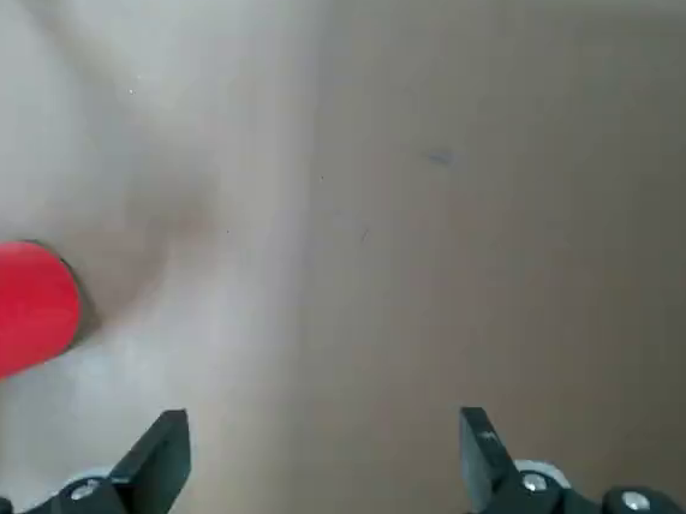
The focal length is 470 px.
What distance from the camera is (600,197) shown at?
61.9 cm

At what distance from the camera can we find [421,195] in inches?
25.17

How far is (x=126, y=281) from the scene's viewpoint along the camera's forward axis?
0.685 m

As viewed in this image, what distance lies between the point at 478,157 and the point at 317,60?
10.18 inches

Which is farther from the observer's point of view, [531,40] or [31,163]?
[31,163]

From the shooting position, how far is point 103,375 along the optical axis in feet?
2.298

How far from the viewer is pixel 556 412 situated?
0.648 m

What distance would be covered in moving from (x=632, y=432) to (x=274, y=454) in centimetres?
51.1

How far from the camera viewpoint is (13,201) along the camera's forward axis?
689 mm

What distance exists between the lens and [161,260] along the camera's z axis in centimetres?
67.8

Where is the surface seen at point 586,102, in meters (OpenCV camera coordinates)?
(0.328, -0.208, 0.611)

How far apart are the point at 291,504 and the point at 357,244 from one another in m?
0.400

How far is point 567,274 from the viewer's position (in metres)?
0.631

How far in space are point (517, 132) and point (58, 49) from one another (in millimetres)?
658

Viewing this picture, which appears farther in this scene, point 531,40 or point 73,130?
point 73,130

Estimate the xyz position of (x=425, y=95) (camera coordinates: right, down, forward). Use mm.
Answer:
(113, -221, 628)

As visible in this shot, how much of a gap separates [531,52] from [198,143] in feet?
1.554

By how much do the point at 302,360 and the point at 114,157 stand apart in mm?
398

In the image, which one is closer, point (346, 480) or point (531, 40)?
point (531, 40)

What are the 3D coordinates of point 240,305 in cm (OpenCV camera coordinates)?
(-14.6, 7.0, 67.3)

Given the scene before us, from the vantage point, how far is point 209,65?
649mm
